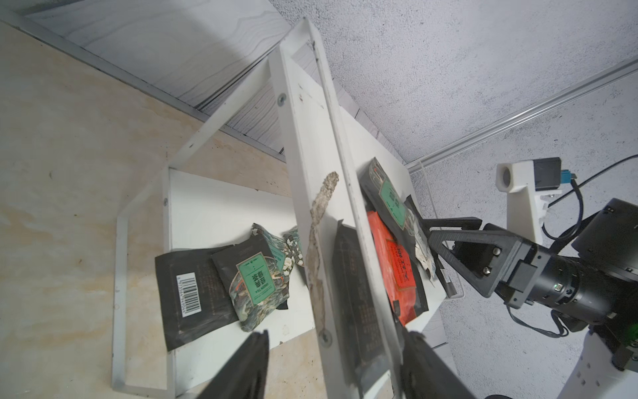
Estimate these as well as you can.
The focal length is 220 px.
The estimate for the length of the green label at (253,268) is 48 millimeters.
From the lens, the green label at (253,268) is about 260 millimeters away.
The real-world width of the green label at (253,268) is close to 31 millimeters.
